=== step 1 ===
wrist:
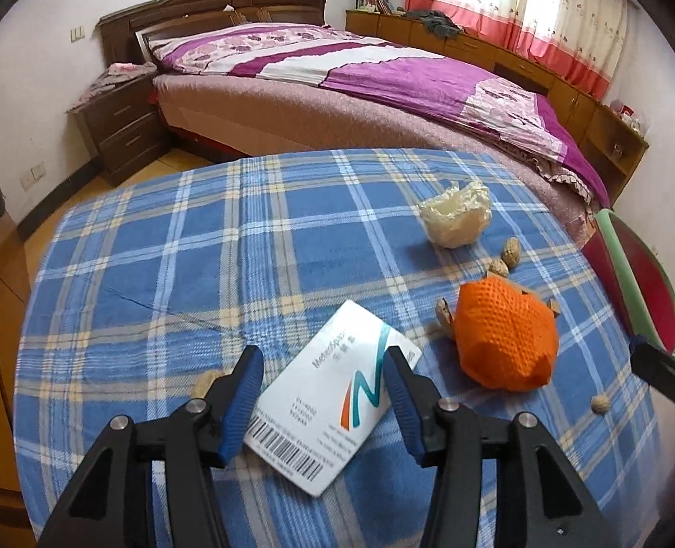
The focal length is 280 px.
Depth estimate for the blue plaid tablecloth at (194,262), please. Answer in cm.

17.4 centimeters

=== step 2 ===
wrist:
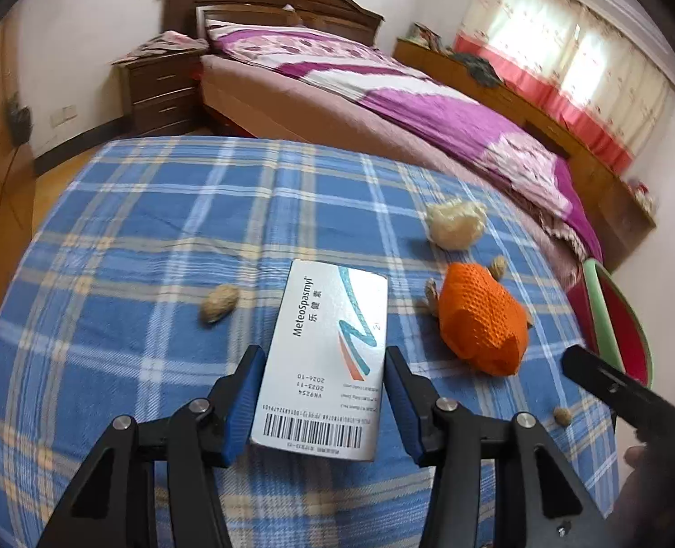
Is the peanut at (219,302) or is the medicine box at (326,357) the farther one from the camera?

The peanut

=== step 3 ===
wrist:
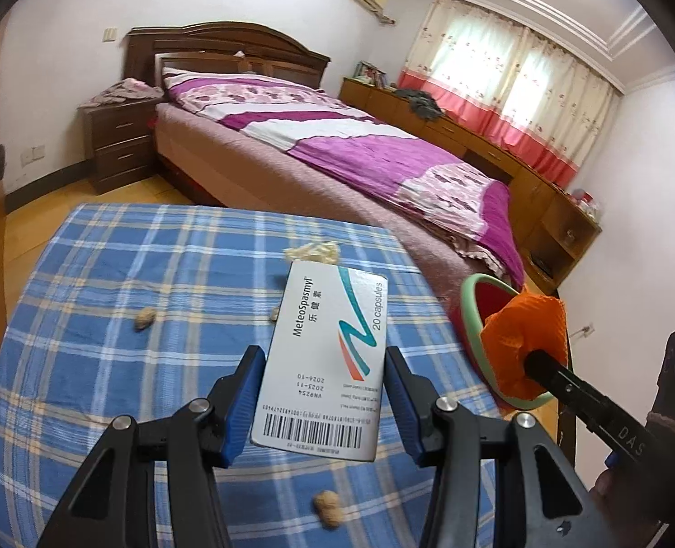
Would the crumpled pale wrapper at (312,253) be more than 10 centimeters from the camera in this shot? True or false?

True

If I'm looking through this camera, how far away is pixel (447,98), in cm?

269.8 centimeters

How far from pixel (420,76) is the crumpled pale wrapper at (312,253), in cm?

353.2 centimeters

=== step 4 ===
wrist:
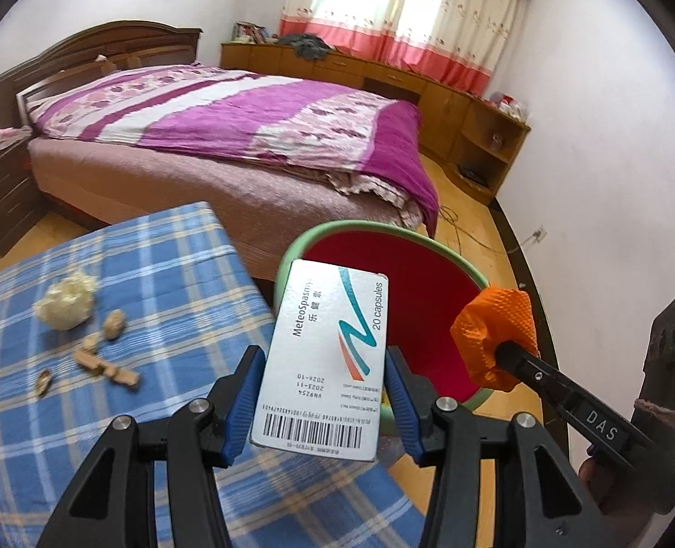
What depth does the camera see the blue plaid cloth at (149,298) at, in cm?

22.8 centimeters

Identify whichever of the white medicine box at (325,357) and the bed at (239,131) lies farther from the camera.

The bed

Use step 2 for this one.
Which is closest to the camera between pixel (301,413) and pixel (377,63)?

Pixel (301,413)

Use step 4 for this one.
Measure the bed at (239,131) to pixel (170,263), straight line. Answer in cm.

54.5 centimeters

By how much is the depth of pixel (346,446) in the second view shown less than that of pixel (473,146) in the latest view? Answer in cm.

205.4 centimeters

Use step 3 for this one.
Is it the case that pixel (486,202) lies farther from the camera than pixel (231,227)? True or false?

True

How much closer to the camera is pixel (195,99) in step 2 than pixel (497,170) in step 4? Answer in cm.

83.2 centimeters

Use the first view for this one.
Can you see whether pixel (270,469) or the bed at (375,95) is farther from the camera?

The bed at (375,95)

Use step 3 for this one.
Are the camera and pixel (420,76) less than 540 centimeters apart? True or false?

True

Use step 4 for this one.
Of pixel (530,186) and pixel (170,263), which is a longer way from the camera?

Pixel (530,186)

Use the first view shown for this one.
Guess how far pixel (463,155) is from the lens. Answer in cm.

31.9 centimeters

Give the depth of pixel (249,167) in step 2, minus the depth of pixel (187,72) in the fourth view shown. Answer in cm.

-122.9 centimeters

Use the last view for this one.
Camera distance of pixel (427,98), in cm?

225.1 centimeters

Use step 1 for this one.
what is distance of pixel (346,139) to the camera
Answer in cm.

71.3 centimeters

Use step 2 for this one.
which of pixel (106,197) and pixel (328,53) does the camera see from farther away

Pixel (328,53)

